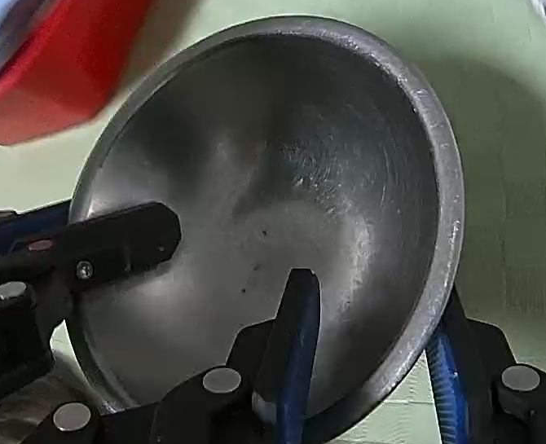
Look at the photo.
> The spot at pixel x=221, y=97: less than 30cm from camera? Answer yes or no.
Yes
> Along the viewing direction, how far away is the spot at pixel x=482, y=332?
9.1cm
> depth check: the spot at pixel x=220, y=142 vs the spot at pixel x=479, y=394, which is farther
The spot at pixel x=220, y=142
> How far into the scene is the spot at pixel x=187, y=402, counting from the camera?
7.7cm
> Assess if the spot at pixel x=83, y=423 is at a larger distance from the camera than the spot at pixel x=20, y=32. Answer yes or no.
No
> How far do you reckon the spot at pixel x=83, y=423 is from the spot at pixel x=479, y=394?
6.3cm
